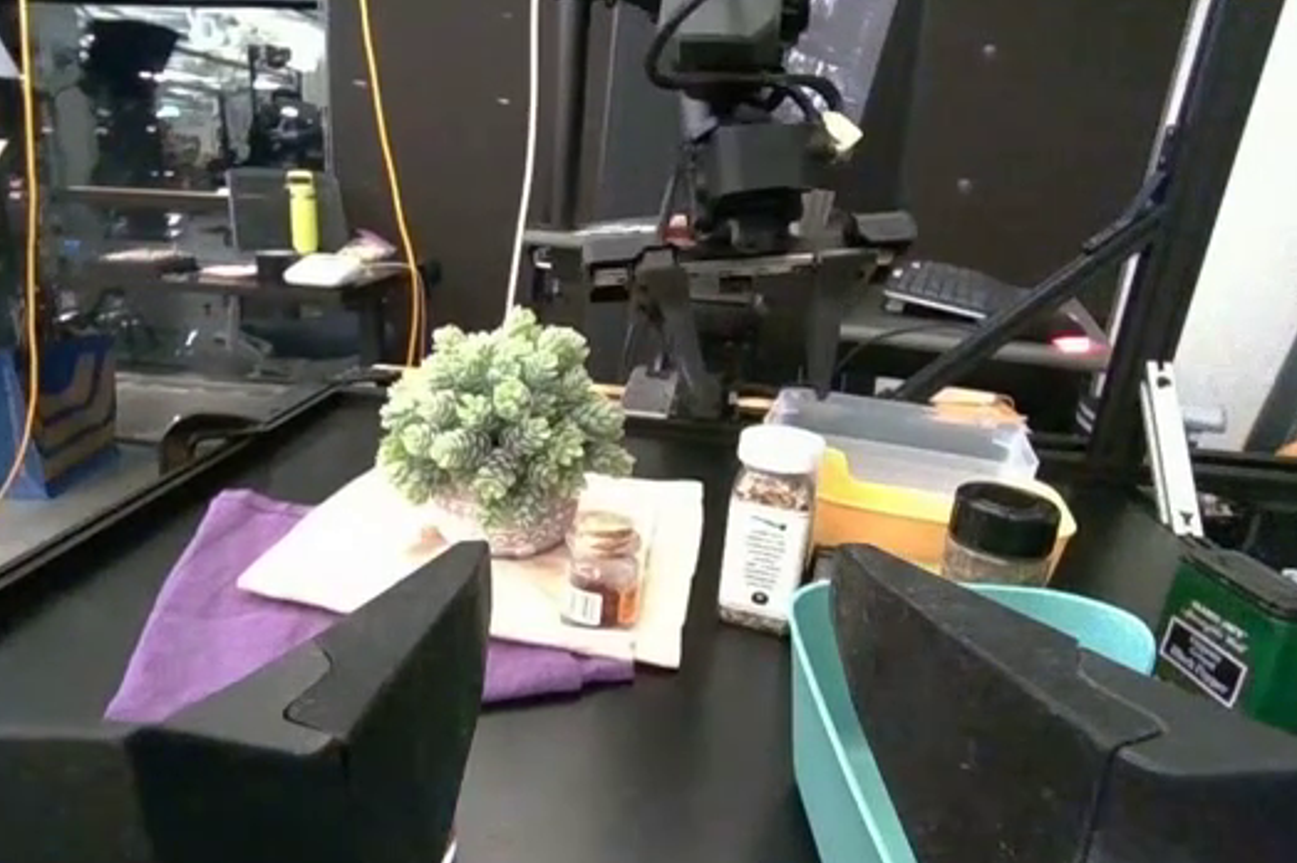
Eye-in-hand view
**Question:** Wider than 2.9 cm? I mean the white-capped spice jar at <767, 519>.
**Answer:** yes

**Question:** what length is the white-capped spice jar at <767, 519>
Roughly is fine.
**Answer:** Roughly 11 cm at its longest.

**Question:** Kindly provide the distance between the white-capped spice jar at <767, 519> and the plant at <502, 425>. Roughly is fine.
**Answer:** Roughly 15 cm in a straight line.

